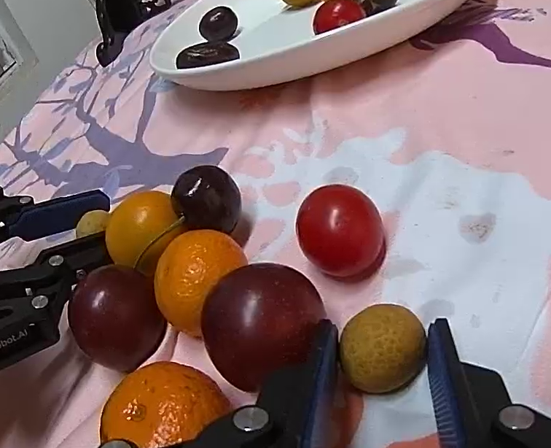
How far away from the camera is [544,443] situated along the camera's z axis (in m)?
0.06

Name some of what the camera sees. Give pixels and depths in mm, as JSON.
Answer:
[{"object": "speckled tan fruit", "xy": [384, 348], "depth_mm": 112}]

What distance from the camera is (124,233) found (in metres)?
0.18

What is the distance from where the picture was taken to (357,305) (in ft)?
0.48

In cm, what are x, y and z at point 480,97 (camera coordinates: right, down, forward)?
(9.2, -5.9, 18.4)

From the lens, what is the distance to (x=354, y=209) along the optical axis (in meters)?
0.14

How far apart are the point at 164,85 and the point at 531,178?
287 millimetres

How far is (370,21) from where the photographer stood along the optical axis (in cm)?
19.3

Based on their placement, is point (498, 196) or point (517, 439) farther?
point (498, 196)

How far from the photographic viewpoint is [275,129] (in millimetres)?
230

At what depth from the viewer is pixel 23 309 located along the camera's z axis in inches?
5.87

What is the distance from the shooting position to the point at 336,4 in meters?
0.23

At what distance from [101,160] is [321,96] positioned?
171mm

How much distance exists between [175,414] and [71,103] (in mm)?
449

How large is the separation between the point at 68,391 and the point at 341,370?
129mm

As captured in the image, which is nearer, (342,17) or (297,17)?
(342,17)

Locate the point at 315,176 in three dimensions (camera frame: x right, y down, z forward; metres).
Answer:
(0.018, -0.021, 0.196)

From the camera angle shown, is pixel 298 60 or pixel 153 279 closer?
pixel 153 279
